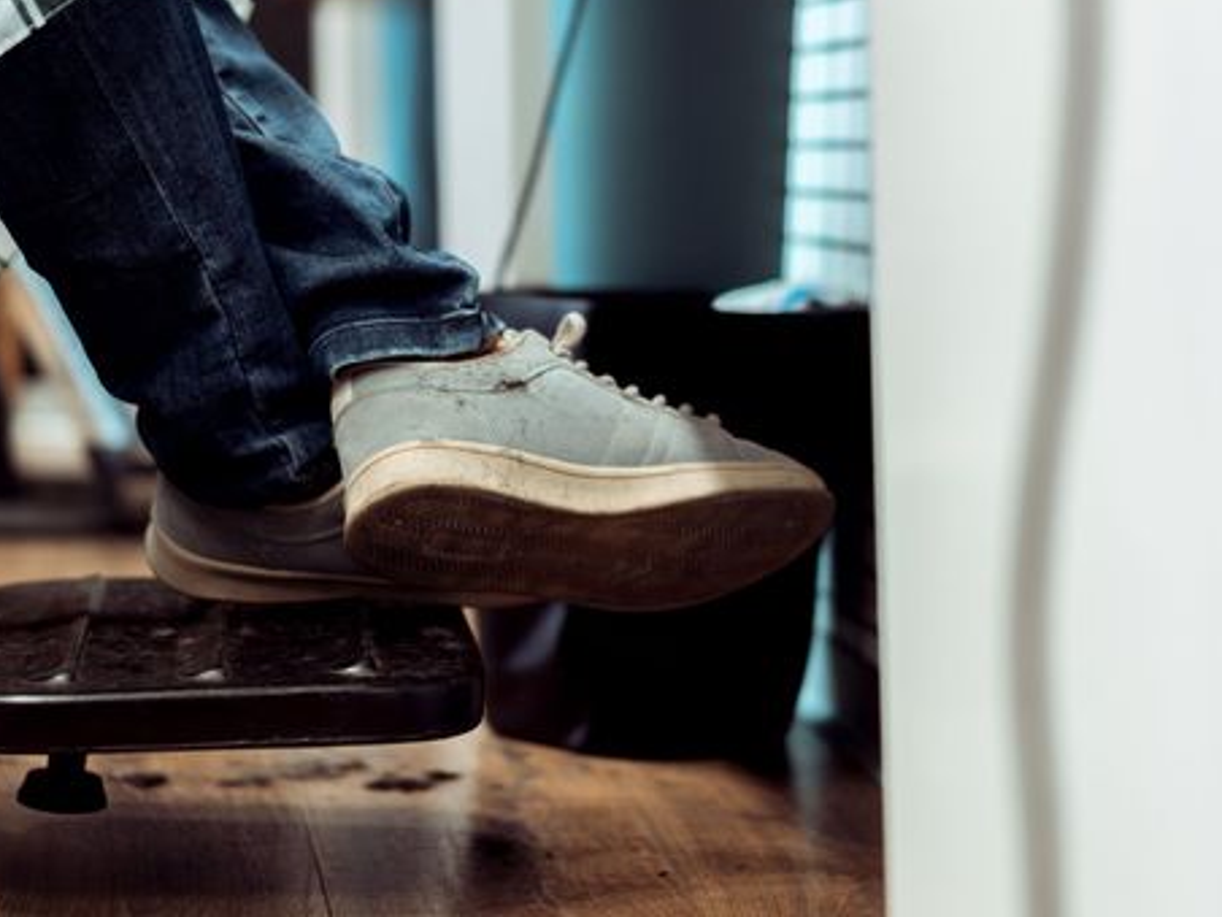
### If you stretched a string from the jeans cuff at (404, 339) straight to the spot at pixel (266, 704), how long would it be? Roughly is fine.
Approximately 0.2 m

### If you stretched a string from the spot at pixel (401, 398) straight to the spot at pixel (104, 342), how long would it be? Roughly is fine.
Approximately 0.2 m

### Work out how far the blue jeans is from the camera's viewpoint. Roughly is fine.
Approximately 1.9 m

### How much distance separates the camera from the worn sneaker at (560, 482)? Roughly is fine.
Approximately 1.8 m

